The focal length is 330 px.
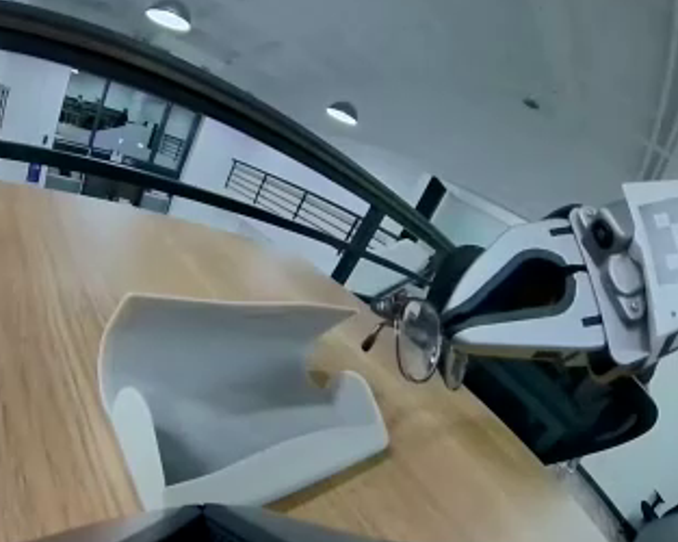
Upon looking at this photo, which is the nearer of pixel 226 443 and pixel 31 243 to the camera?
pixel 226 443

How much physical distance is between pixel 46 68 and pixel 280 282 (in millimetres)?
5962

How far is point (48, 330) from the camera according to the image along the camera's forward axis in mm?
127

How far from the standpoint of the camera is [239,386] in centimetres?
17.9

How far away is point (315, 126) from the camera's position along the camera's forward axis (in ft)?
18.949

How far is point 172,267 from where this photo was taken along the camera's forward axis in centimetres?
29.7

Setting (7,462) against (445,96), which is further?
(445,96)

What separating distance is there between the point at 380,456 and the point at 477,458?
0.145m

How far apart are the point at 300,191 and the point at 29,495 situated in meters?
6.323

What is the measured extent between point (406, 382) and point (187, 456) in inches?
11.15

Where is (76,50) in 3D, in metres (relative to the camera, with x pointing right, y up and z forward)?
(-0.371, 0.391, 0.384)

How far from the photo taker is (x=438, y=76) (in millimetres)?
4278

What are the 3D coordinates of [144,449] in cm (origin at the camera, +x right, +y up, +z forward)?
(-6.7, -6.5, 9.2)

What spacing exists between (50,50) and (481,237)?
535.7 cm

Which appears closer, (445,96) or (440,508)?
(440,508)

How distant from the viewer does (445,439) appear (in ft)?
0.947

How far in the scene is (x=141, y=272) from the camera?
0.253m

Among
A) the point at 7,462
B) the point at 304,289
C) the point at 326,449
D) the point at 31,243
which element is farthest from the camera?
the point at 304,289

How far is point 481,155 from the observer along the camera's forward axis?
4621 mm

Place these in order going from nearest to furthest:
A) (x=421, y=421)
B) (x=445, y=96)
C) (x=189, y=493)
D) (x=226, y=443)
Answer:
(x=189, y=493), (x=226, y=443), (x=421, y=421), (x=445, y=96)

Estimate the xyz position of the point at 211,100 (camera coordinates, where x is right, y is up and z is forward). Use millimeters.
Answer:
(-223, 346, 600)

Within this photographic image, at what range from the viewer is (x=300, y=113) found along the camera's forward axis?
5747 millimetres

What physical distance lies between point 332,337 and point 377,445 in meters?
0.167
